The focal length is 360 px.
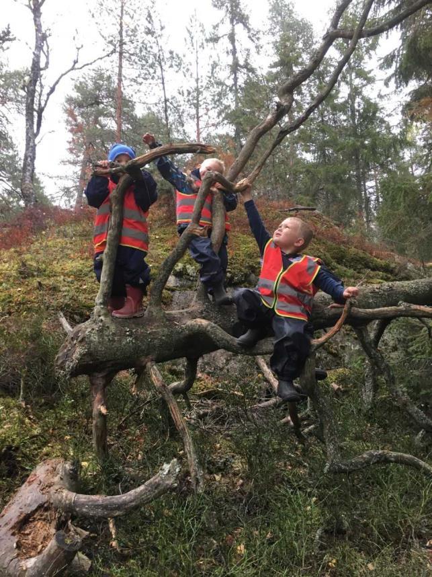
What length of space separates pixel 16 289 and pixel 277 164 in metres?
11.9

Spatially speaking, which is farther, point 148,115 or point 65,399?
point 148,115

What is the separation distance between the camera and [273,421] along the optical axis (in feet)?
12.3

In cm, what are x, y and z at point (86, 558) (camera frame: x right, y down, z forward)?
(-76, 159, 214)

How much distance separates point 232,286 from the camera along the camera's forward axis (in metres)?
6.42

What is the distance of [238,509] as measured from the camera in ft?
8.81

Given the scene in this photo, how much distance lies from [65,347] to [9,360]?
3.70ft

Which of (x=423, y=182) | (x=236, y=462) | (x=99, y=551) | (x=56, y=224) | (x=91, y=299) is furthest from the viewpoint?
(x=56, y=224)

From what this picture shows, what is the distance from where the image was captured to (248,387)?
4699 mm

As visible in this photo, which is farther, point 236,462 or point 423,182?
point 423,182

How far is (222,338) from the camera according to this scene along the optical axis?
2.99m

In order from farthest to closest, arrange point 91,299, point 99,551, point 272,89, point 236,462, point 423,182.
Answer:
point 272,89
point 423,182
point 91,299
point 236,462
point 99,551

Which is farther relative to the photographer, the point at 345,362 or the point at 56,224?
the point at 56,224

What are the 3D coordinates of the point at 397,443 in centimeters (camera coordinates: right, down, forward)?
(181, 154, 363)

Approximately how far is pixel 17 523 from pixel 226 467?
1.72 metres

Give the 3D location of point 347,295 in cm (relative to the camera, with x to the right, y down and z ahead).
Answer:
(105, 6, 291)

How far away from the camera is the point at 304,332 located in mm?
2885

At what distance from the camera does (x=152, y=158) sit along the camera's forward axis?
111 inches

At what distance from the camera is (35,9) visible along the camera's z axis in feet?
42.2

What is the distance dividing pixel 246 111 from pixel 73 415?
48.4 ft

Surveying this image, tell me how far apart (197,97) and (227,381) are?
55.9 ft

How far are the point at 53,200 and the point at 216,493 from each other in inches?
840

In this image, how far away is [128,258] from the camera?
3.30 metres
